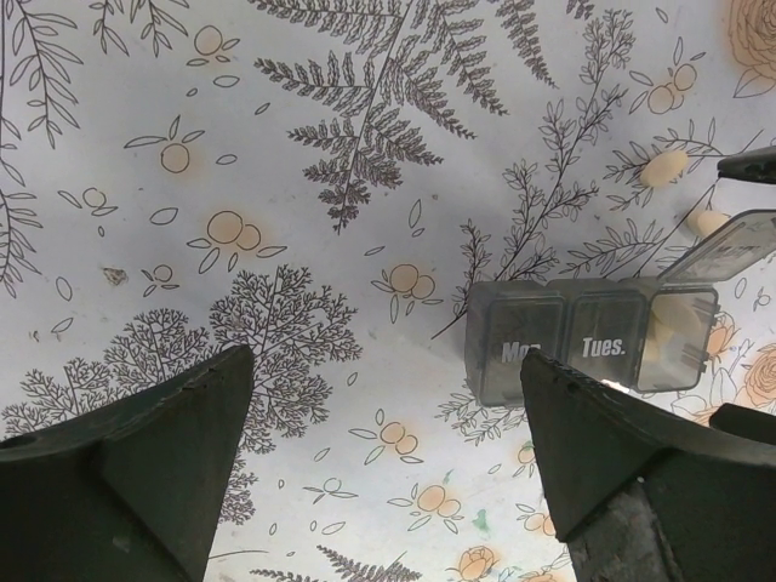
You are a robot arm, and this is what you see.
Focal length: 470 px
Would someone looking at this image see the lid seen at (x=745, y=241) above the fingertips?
yes
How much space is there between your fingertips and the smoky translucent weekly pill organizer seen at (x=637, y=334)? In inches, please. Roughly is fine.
about 3 in
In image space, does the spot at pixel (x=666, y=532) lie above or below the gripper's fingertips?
below
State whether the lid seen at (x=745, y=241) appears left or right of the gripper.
right
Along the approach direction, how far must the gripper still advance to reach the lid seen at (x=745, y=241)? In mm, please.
about 16 mm
